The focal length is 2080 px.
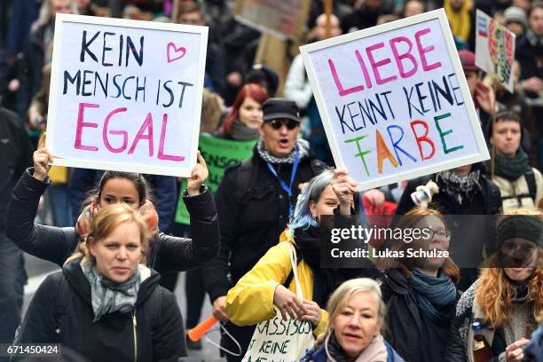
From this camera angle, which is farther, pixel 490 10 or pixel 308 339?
pixel 490 10

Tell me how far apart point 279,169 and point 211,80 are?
7517 millimetres

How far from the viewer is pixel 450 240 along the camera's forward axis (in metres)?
9.58

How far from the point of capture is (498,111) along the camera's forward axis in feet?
47.7

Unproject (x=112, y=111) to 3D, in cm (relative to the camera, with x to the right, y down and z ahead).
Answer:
(-76, -33, 995)

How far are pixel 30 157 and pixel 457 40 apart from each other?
25.2ft

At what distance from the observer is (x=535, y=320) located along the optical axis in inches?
354

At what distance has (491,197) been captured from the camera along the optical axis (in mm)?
11689

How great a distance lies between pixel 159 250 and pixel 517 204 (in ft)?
12.2

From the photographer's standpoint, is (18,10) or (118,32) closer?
(118,32)

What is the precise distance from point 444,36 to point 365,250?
1460 mm

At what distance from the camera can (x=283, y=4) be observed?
1933 cm

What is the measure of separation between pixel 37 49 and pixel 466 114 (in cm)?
886

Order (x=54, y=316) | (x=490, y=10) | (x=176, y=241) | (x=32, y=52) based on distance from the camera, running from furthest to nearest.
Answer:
(x=490, y=10)
(x=32, y=52)
(x=176, y=241)
(x=54, y=316)

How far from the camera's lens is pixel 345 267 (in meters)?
9.28

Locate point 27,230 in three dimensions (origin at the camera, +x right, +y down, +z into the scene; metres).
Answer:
(-1.10, 0.22, 9.41)

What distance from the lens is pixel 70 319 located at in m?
8.16

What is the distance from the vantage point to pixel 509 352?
8.84 m

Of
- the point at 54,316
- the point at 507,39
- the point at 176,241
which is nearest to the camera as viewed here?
the point at 54,316

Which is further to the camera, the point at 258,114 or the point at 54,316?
the point at 258,114

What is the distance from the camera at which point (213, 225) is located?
30.8 ft

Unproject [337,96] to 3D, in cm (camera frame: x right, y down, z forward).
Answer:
(33, -42, 1024)

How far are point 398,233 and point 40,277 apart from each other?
784 centimetres
